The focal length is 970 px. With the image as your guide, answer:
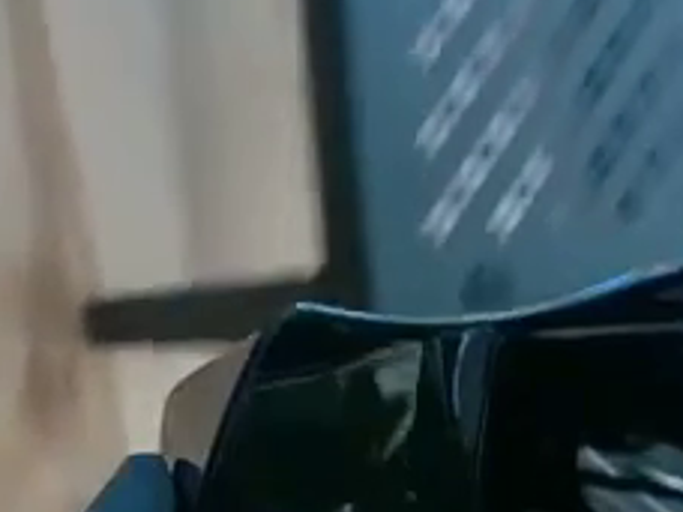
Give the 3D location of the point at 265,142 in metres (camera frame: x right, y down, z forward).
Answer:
(-0.028, -0.040, 0.349)

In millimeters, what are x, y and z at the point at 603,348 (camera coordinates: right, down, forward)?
(31, 12, 128)

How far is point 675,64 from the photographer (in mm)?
230

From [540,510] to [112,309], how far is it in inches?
8.14

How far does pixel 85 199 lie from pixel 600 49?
0.161m

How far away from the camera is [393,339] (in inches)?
4.58

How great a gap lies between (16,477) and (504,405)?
208 mm

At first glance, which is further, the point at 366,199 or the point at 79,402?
the point at 79,402

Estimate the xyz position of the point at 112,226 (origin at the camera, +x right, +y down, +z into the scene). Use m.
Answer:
(-0.074, -0.010, 0.313)

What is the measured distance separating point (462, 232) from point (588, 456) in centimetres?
7.0

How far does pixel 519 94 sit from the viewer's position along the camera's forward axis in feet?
0.669

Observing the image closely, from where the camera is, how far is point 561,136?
0.687 ft

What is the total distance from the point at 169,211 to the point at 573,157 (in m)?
0.153

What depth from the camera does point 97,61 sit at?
315 millimetres

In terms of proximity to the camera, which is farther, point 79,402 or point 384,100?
point 79,402

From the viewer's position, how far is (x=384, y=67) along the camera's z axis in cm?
18.6

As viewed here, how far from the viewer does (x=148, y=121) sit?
1.061ft

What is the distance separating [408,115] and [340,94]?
0.014 metres

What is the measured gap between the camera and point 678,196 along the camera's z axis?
8.94 inches

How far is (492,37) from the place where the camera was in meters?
0.201
